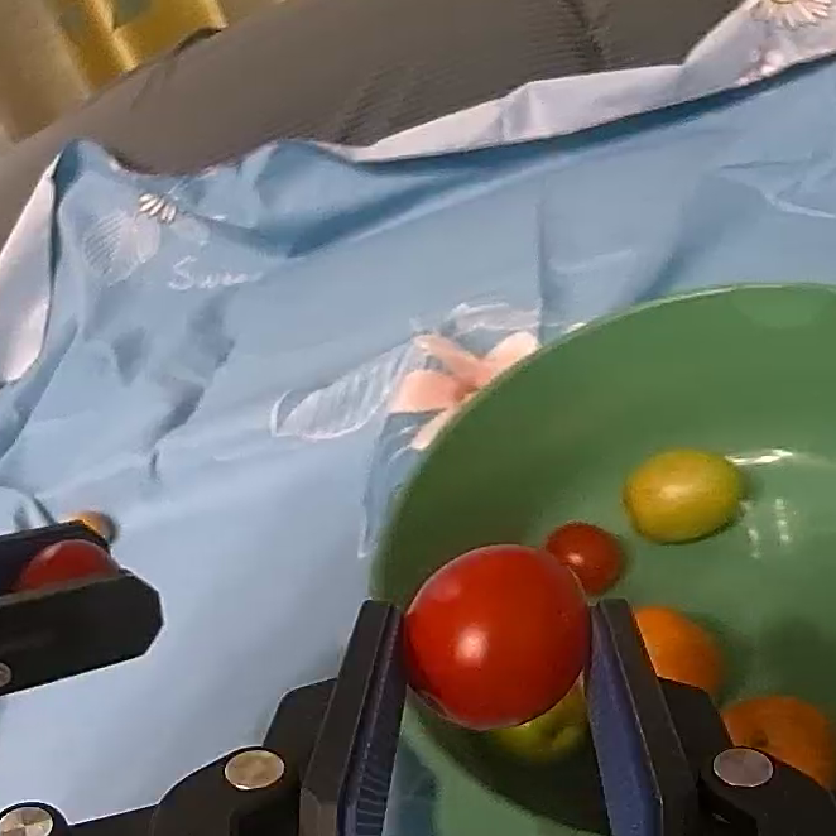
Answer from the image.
How far is the yellow-green fruit seen at <677, 493> from where the picture was taken?
A. 28.0 centimeters
B. 63.8 centimeters
C. 42.3 centimeters
-> A
Jaw opening for the red tomato seen at <501, 624>?
A. 1.3 centimeters
B. 2.6 centimeters
-> B
quick check: the red tomato seen at <501, 624> or the bright red fruit seen at <67, 561> closer to cam?
A. the bright red fruit
B. the red tomato
-> B
Planning a pinch grasp on the yellow-green fruit seen at <677, 493>: how wide is it?
A. 7.9 centimeters
B. 14.3 centimeters
C. 4.4 centimeters
D. 2.4 centimeters
-> C
